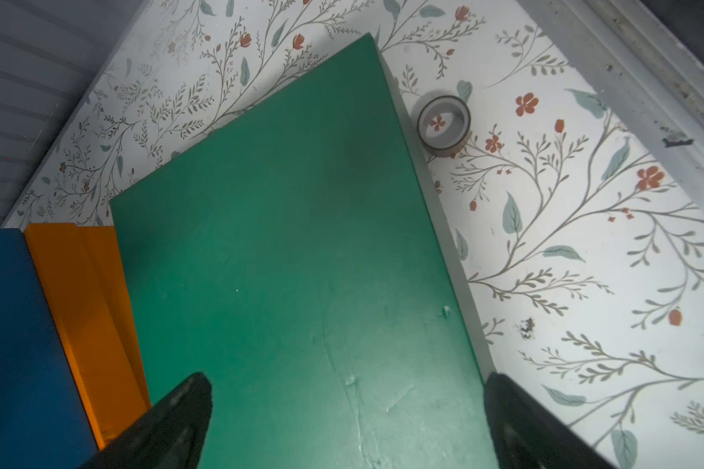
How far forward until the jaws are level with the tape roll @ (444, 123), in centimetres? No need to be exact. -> 21 cm
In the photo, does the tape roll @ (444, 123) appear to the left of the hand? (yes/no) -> no
